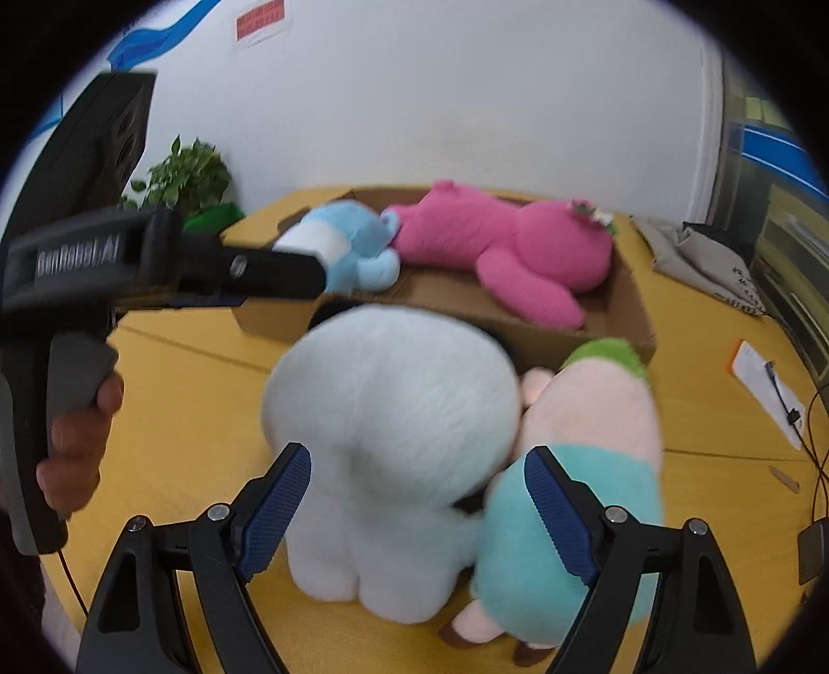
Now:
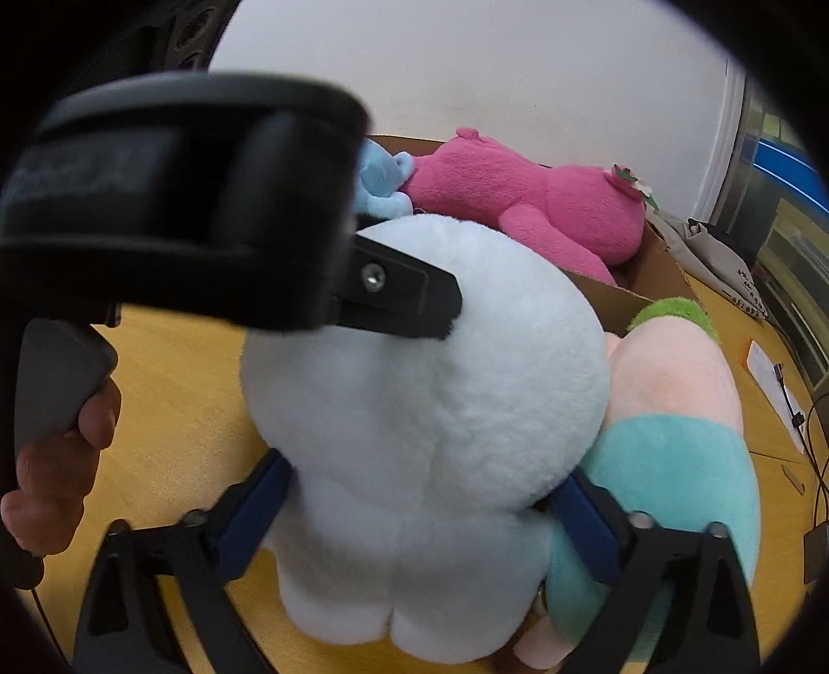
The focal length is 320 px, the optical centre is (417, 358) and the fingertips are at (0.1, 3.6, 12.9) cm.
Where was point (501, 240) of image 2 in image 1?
[415, 327]
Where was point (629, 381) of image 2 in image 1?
[545, 415]
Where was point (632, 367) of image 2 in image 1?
[549, 404]
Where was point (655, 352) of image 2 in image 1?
[570, 392]
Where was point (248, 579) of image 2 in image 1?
[270, 568]
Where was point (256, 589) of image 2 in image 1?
[273, 568]
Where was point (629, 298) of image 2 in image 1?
[565, 339]
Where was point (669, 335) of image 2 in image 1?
[585, 377]
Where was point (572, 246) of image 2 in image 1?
[537, 283]
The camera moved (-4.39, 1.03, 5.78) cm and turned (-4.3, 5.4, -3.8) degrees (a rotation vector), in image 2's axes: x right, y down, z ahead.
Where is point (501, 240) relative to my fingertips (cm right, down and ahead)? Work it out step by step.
In image 1: (415, 327)
Lens distortion: small
Without the rotation = (415, 327) rotated by (4.3, -5.4, 3.8) degrees = (387, 301)
Disparity in x = 387 - 501 = -114 px
Pixels from centre = 387 - 417 = -30 px
Depth = (focal length * move right - pixels from centre * move ahead) / disparity = (320 * (-4.39) - (-30) * 5.78) / (-114) = (-1404.8 - (-173.4)) / (-114) = -1231.4 / (-114) = 10.8 cm
Right of the camera ≈ 3.1 cm
Down from the camera ≈ -4.3 cm
From the fingertips = (right, down, depth) - fingertips = (3.1, -4.3, 10.8) - (0.1, 3.6, 12.9) = (3.0, -7.9, -2.1) cm
Between the fingers? no
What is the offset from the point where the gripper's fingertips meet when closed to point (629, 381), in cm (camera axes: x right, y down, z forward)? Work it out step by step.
In image 1: (545, 415)
Lens distortion: too large to triangulate
Depth ≈ 11.3 cm
Right of the camera ≈ 9.0 cm
Down from the camera ≈ 1.0 cm
From the fingertips = (right, down, depth) - fingertips = (9.0, 1.0, 11.3) - (0.1, 3.6, 12.9) = (8.9, -2.6, -1.6) cm
Between the fingers? no
